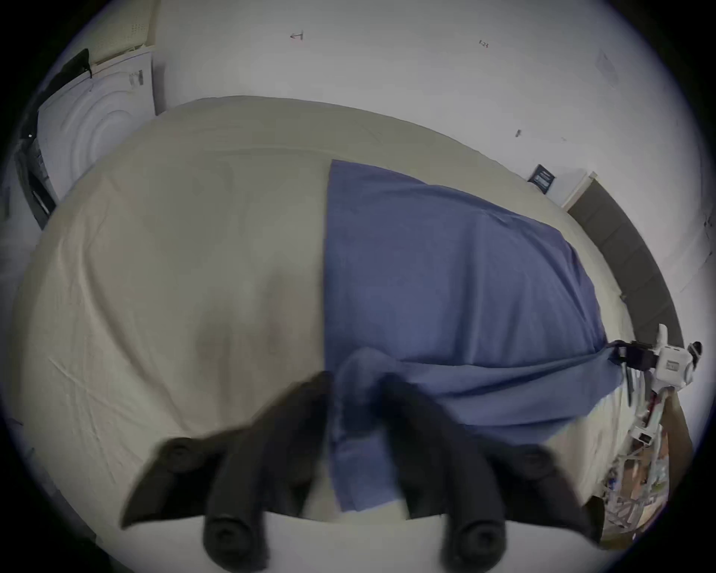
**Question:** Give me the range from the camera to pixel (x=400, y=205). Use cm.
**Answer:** 23.7 centimeters from the camera.

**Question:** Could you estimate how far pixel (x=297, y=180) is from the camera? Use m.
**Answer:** 0.223 meters, roughly.

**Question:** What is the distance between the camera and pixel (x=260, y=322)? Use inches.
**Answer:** Estimated at 5.3 inches.

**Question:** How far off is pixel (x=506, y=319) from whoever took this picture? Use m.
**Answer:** The depth is 0.201 meters.

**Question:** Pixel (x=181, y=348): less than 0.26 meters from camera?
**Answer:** Yes.

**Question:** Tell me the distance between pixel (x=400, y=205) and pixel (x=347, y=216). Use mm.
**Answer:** About 73 millimeters, straight-line.

